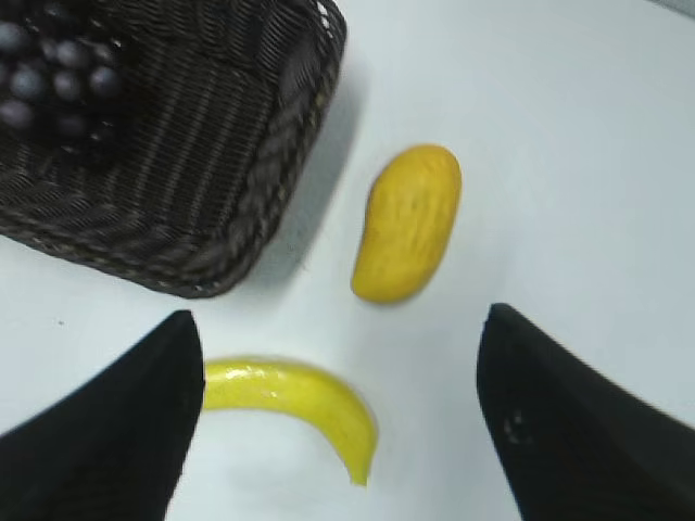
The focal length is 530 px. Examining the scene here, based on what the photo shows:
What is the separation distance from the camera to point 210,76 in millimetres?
359

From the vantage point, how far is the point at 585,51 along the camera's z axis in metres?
0.389

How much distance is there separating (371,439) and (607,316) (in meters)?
0.191

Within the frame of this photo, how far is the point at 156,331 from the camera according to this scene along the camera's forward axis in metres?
0.105

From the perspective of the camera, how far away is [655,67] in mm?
393

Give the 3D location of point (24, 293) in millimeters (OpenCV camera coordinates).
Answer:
(-218, 35, 360)

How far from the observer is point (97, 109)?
348 millimetres

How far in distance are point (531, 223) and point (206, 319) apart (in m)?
0.240

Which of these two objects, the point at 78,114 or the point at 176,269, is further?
the point at 78,114

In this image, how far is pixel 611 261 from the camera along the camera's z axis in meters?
0.389

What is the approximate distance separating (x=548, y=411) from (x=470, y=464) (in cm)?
32.5

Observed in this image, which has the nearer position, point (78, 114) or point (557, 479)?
point (557, 479)

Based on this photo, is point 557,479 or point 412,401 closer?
point 557,479

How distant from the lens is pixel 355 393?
374 mm

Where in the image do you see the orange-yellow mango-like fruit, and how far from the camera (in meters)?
(407, 223), 0.328 meters

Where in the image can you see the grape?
(55, 75)

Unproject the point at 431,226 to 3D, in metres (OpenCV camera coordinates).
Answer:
(0.051, -0.009, 0.331)

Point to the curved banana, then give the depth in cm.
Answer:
(304, 401), 34.0 cm

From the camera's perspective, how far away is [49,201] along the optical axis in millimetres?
335

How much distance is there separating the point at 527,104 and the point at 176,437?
1.157 feet
